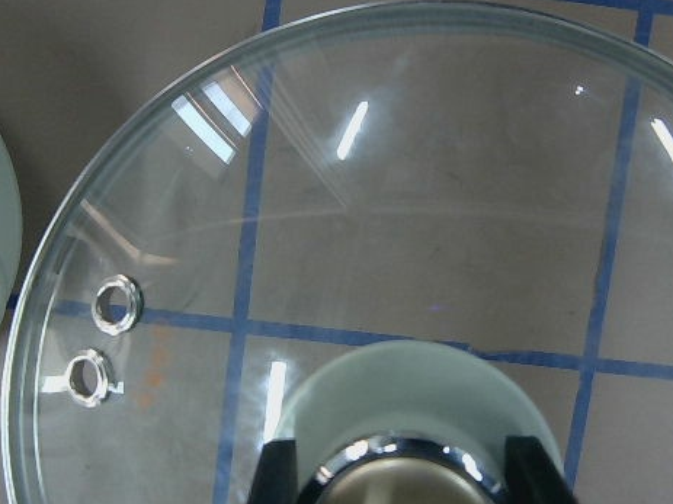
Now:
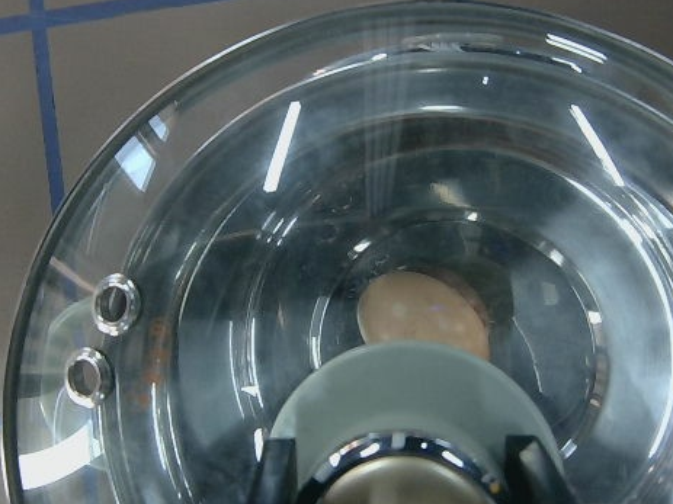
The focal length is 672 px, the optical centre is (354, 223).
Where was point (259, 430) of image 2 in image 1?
out of view
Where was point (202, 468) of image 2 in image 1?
out of view
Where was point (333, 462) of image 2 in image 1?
moved
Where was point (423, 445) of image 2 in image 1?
moved
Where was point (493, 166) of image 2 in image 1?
out of view
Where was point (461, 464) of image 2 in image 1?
moved
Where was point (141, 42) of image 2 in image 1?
out of view
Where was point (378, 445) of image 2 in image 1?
moved
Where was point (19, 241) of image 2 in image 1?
out of view
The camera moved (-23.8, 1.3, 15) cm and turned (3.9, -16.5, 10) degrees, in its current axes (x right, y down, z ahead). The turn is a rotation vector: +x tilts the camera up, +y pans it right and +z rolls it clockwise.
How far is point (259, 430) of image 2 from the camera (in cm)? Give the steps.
In image 1: out of view, so can't triangulate
Depth by eye ≈ 26.6 cm
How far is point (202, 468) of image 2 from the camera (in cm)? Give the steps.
In image 1: out of view, so can't triangulate
Depth by eye ≈ 25.2 cm
